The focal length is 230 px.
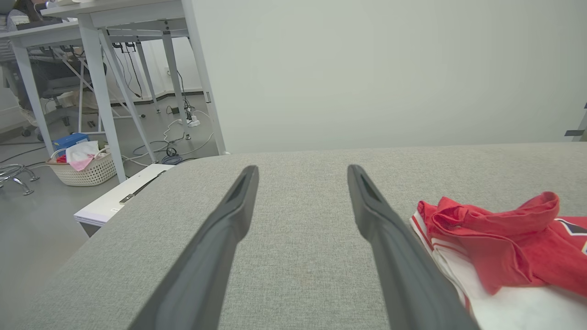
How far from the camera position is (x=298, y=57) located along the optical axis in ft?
2.107

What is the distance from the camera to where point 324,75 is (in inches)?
26.00

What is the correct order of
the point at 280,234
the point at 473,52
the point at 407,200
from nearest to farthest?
the point at 280,234 → the point at 407,200 → the point at 473,52

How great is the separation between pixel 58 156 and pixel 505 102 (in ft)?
6.795

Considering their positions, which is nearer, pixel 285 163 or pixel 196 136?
pixel 285 163

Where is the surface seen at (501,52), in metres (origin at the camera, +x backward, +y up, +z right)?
(-0.592, 0.287, 0.570)

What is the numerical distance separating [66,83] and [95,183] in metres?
1.560

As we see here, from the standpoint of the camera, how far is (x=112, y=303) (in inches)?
8.91

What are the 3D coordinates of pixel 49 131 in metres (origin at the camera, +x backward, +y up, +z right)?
(-2.059, 0.245, -2.390)

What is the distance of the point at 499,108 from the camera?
666mm

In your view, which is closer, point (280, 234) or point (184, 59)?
point (280, 234)

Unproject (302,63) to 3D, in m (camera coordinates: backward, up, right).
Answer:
(-0.649, 0.271, 0.024)

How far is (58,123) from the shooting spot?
2224 mm

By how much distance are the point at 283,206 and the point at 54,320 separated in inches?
11.15

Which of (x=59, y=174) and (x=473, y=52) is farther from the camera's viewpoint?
(x=59, y=174)

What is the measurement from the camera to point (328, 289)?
22.4 centimetres

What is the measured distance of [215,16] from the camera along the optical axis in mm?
612

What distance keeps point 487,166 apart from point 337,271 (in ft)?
1.139

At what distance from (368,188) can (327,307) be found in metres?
0.177

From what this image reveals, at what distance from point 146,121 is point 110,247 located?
2373 mm

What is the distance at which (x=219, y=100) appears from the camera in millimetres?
729

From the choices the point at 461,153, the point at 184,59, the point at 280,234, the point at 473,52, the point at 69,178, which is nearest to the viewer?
the point at 280,234

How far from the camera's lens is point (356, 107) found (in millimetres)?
697
